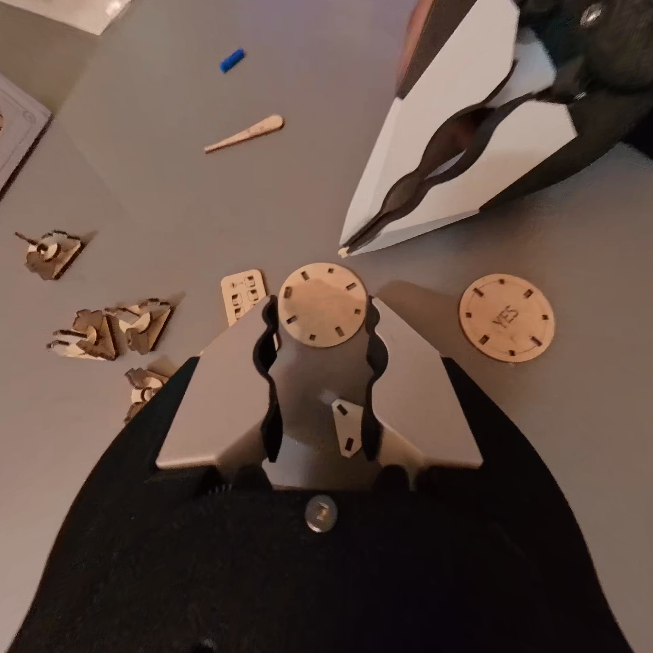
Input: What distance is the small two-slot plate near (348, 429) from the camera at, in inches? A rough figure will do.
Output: Estimated at 6 in.
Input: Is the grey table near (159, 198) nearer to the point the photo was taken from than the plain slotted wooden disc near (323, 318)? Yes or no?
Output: no
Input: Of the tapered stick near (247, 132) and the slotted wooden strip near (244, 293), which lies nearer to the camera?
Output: Pretty sure it's the slotted wooden strip.
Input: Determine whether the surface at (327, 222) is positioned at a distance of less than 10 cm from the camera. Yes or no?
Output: no
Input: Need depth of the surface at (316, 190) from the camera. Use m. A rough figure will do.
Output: 0.19 m.
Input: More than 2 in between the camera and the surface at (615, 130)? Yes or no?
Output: yes
